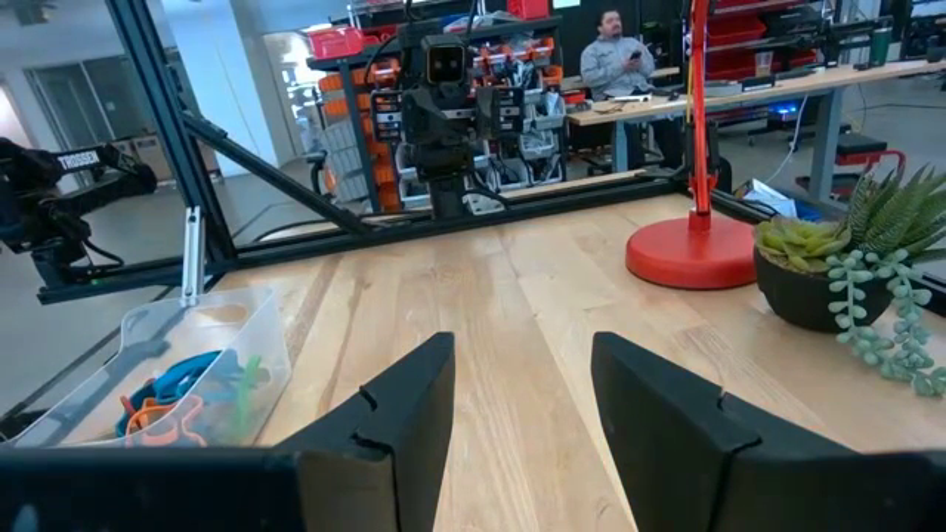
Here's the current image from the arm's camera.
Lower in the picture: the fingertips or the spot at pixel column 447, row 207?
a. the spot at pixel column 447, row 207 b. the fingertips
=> b
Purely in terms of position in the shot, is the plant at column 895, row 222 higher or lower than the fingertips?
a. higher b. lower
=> a
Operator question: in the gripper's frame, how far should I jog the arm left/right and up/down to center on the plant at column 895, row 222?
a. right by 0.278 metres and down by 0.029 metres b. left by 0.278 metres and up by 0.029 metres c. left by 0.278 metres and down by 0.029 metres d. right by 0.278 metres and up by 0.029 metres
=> a
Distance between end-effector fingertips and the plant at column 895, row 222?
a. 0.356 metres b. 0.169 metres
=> a
